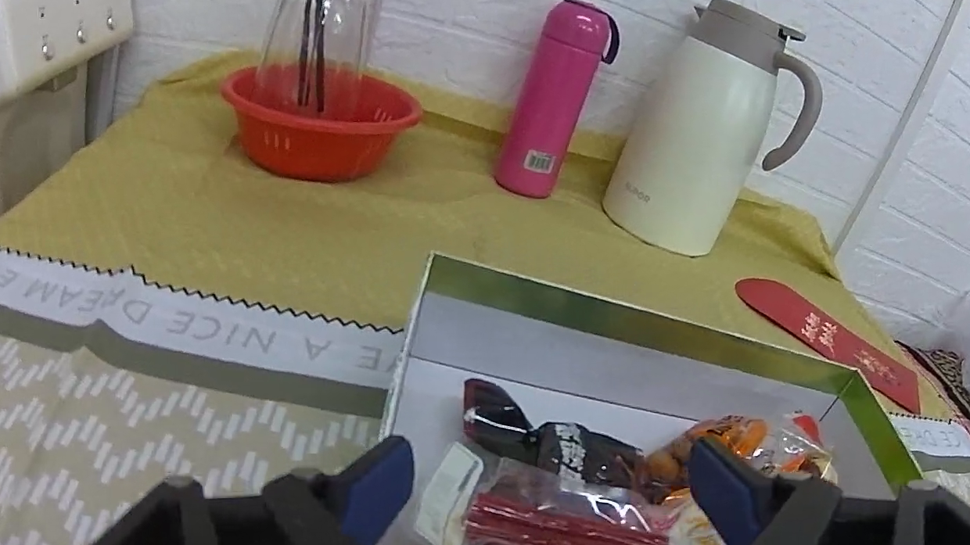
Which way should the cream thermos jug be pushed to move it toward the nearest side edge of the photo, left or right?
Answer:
right
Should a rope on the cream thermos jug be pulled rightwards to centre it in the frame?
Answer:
no
